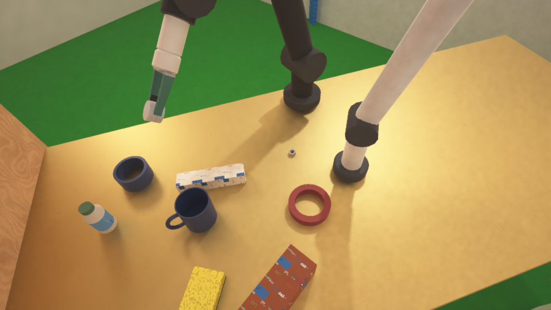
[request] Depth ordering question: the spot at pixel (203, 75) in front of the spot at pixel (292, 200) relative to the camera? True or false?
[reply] False
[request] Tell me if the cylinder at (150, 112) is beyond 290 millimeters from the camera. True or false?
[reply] True
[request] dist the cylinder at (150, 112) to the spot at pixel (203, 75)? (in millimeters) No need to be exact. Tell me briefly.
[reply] ~2150 millimeters
